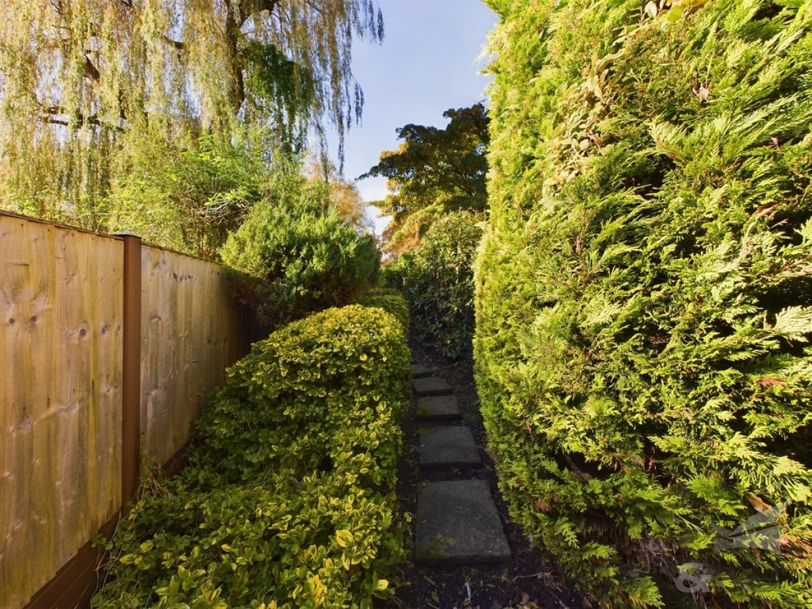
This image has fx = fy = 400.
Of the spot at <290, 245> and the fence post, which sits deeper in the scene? the spot at <290, 245>
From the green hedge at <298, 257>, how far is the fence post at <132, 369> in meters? 2.11 m
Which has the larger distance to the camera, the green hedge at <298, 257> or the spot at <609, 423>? the green hedge at <298, 257>
